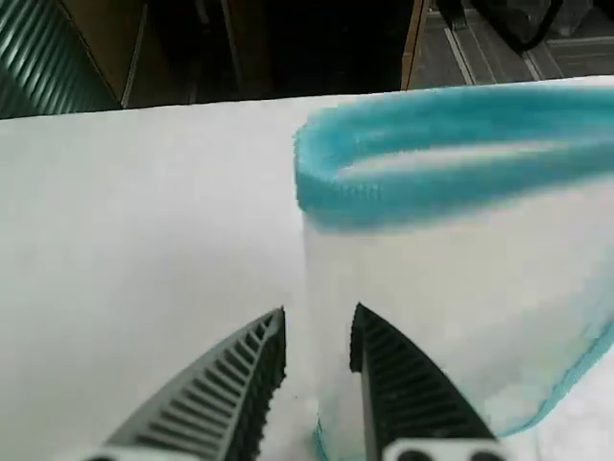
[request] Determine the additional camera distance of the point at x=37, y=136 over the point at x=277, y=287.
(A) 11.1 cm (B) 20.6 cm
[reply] A
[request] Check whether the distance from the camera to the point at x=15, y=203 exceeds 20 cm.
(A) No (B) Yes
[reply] B
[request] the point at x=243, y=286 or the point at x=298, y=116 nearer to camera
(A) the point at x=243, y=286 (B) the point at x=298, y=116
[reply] A
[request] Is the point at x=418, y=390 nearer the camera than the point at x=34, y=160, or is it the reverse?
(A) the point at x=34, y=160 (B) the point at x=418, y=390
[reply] B
